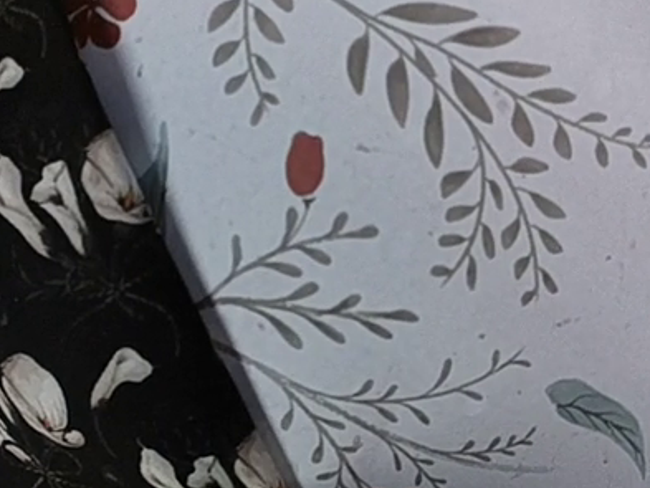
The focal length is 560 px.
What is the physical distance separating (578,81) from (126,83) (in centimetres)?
7.2

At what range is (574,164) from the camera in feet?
0.250

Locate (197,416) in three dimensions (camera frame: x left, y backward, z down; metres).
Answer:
(0.021, -0.091, 0.029)

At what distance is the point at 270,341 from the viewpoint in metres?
0.090

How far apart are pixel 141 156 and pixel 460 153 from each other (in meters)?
0.052

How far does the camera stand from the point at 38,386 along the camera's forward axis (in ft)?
0.312

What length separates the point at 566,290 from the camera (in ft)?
0.258

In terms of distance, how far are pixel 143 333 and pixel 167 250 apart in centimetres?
1.5

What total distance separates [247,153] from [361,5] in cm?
2.9

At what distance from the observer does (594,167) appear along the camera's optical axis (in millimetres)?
76

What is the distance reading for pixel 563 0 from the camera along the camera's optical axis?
0.239 feet

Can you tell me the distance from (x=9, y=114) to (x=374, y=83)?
0.212 feet

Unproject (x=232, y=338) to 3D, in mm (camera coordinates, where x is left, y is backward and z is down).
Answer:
(15, -91, 16)

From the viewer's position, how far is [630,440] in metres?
0.079

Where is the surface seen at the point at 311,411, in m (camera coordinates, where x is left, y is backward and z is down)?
(0.002, -0.090, 0.027)

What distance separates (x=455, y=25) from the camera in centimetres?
7.7

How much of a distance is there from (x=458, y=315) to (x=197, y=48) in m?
0.058

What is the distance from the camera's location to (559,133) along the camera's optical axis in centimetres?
7.6
